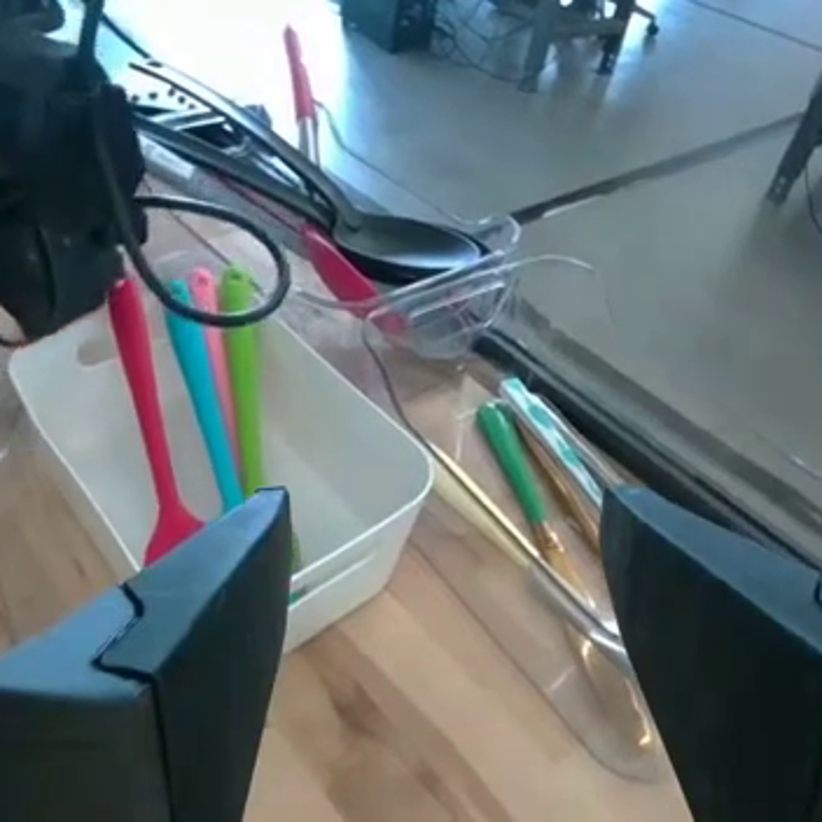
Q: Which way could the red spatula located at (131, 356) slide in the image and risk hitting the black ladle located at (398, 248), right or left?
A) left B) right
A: B)
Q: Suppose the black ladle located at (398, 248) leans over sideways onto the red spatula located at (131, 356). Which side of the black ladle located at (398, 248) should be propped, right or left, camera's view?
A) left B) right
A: A)
